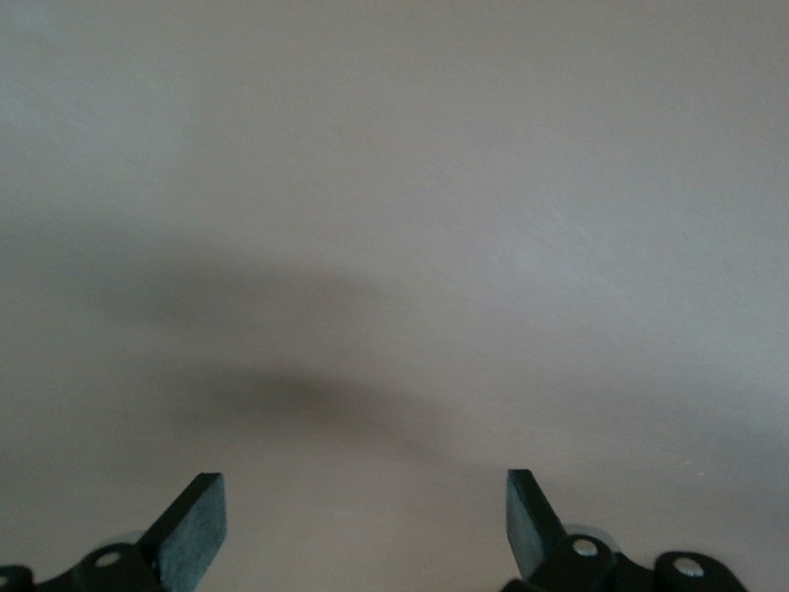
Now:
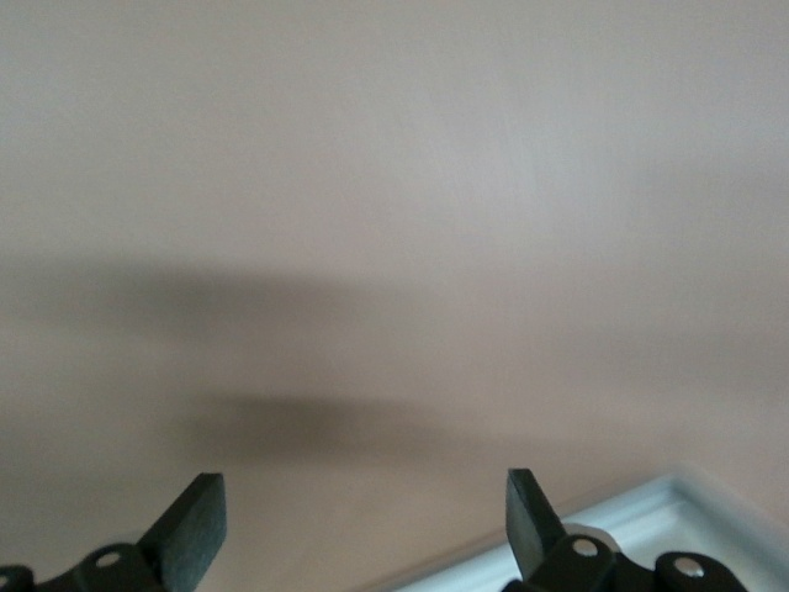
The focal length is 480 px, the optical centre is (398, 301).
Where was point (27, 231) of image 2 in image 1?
[282, 512]
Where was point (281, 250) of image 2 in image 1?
[486, 547]
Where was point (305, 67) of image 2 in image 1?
[532, 407]
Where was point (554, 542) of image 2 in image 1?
on the gripper
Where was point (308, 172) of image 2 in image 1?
hidden
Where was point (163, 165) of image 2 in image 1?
[403, 472]
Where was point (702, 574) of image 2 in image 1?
on the gripper
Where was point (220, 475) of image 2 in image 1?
on the gripper
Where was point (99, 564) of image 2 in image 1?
on the gripper
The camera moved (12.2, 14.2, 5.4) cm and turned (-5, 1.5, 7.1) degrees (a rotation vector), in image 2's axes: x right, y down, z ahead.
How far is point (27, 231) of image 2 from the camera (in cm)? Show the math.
Same point in image 1: (282, 512)
Lens distortion: small
With the camera's turn undone = (282, 512) rotated by (5, -1.5, -7.1) degrees = (297, 478)
Parallax in x = 297 - 27 = 270 px
Pixels from centre = 297 - 398 = -101 px
Depth = (focal length × move right - pixels from centre × move ahead) / parallax = (480 × 12.2 - (-101) × 5.4) / 270 = (5856 - (-545.4)) / 270 = 6401.4 / 270 = 23.7 cm
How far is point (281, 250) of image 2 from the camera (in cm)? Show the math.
Same point in image 1: (486, 547)
Lens distortion: small
With the camera's turn undone = (486, 547) rotated by (5, -1.5, -7.1) degrees = (496, 484)
Parallax in y = 484 - 250 = 234 px
Pixels from centre = 484 - 301 = 183 px
Depth = (focal length × move down - pixels from centre × move ahead) / parallax = (480 × 14.2 - 183 × 5.4) / 234 = (6816 - 988.2) / 234 = 5827.8 / 234 = 24.9 cm
